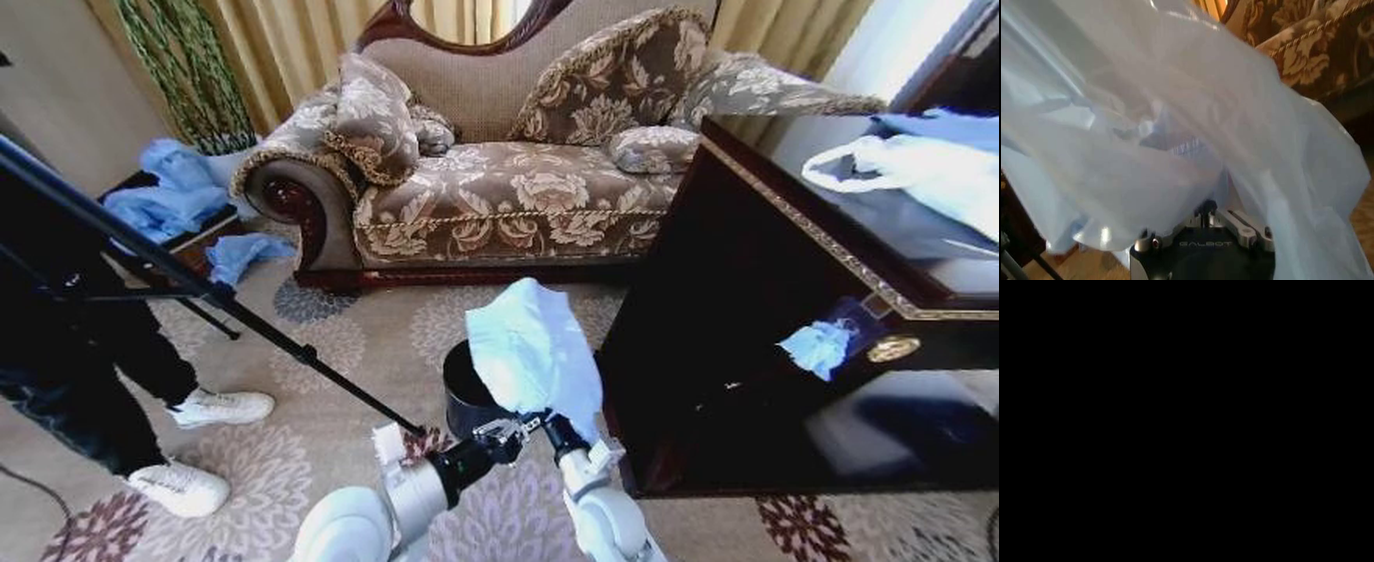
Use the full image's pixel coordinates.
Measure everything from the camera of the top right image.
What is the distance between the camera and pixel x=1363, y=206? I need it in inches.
23.4 inches

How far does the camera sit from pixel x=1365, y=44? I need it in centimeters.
57.0 centimeters

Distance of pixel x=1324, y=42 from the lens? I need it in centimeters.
60.1 centimeters

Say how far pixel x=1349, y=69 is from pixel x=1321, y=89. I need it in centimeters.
8.5 centimeters

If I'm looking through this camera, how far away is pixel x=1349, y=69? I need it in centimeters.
58.5 centimeters

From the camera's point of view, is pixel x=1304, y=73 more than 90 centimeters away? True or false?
false

